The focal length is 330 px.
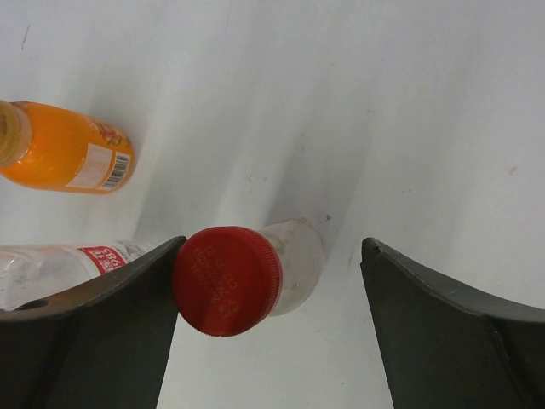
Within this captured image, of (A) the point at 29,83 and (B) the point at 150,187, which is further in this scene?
(A) the point at 29,83

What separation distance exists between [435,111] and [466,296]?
200 millimetres

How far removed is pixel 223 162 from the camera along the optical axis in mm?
274

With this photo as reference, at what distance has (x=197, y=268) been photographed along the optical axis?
0.118 metres

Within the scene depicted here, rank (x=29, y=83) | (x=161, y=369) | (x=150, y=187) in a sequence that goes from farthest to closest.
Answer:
(x=29, y=83) > (x=150, y=187) > (x=161, y=369)

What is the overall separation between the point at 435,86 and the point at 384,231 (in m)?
0.114

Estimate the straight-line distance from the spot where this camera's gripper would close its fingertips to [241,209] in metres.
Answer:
0.124

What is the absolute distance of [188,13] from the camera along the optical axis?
286 mm

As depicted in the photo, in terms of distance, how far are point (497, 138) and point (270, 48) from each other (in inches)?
7.29

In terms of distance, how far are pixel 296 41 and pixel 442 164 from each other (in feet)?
0.488

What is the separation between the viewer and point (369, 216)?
25.0cm

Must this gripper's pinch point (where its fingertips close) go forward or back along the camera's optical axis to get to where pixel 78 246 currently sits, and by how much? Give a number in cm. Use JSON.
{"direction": "forward", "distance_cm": 3.5}

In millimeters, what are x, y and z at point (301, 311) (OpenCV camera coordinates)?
(20, 81, 257)

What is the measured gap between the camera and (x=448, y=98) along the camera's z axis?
0.243 metres

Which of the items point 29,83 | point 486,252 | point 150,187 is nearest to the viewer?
point 486,252

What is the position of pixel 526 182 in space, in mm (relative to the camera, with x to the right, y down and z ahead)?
(176, -17, 231)

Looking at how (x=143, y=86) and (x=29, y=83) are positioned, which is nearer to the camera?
(x=143, y=86)

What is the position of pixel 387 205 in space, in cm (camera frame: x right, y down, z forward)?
(8.3, -0.1, 24.8)

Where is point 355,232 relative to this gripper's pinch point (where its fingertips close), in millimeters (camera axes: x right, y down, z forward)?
(61, 3, 102)

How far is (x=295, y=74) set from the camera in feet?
0.872

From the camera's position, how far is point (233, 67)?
276mm

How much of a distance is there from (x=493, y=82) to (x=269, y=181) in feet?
0.587

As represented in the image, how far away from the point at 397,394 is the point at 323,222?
0.523ft

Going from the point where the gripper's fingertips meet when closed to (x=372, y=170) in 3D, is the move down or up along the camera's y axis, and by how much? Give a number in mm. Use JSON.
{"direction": "up", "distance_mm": 44}

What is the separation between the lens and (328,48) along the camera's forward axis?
0.261m

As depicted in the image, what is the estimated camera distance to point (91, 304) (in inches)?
2.94

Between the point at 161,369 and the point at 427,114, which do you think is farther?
the point at 427,114
